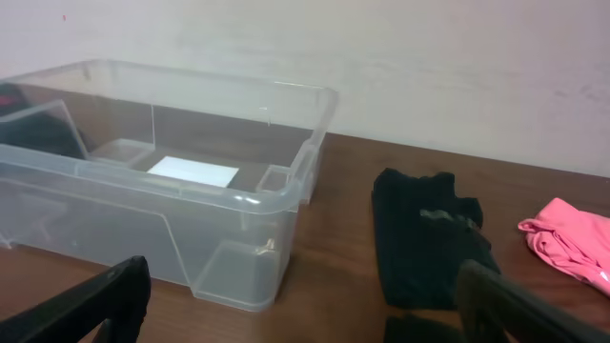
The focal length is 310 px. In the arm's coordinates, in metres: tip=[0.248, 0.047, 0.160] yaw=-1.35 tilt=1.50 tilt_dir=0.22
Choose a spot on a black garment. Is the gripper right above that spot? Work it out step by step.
Black garment: pixel (429, 222)
Going straight down, the gripper lands: below the picture
Offset right in the picture ~ 0.140 m
Offset up in the picture ~ 0.202 m
Picture right, in the arm's axes = (cos(yaw), sin(yaw)) = (cos(-1.35), sin(-1.35)) = (0.219, -0.976)
Picture up, in the arm's axes = (-sin(yaw), cos(yaw)) = (0.976, 0.219)
Move = offset right * picture right + offset up * picture up = 0.140 * (0.219, -0.976) + 0.202 * (0.976, 0.219) = (0.228, -0.092) m
Goal = tip + move = (0.248, 0.047) + (0.228, -0.092) = (0.476, -0.045) m
Distance to move = sqrt(0.228**2 + (-0.092)**2) = 0.246 m
Lined up (within 0.02 m)? 0.246 >= 0.02, so no
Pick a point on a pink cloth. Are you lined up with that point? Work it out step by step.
Pink cloth: pixel (568, 232)
Going straight down, the gripper lands: below the picture
Offset right in the picture ~ 0.296 m
Offset up in the picture ~ 0.201 m
Picture right, in the arm's axes = (cos(yaw), sin(yaw)) = (cos(-1.35), sin(-1.35)) = (0.219, -0.976)
Picture up, in the arm's axes = (-sin(yaw), cos(yaw)) = (0.976, 0.219)
Move = offset right * picture right + offset up * picture up = 0.296 * (0.219, -0.976) + 0.201 * (0.976, 0.219) = (0.261, -0.245) m
Goal = tip + move = (0.248, 0.047) + (0.261, -0.245) = (0.509, -0.198) m
Distance to move = sqrt(0.261**2 + (-0.245)**2) = 0.358 m
Lined up (within 0.02 m)? 0.358 >= 0.02, so no
